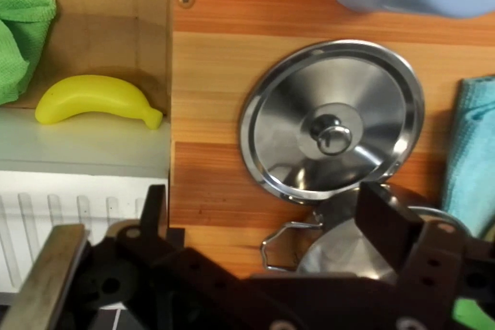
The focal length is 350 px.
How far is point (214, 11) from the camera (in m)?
0.17
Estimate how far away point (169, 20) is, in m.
0.26
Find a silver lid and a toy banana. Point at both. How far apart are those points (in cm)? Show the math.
Silver lid: at (330, 123), depth ≈ 19.2 cm
Toy banana: at (84, 93), depth ≈ 27.5 cm
Offset in the image plane ≈ 16.5 cm
Depth offset = 27.5 - 19.2 = 8.3 cm
Distance = √(offset in the image plane² + depth offset²) = √(16.5² + 8.3²) = 18.5 cm
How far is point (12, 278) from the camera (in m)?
0.26
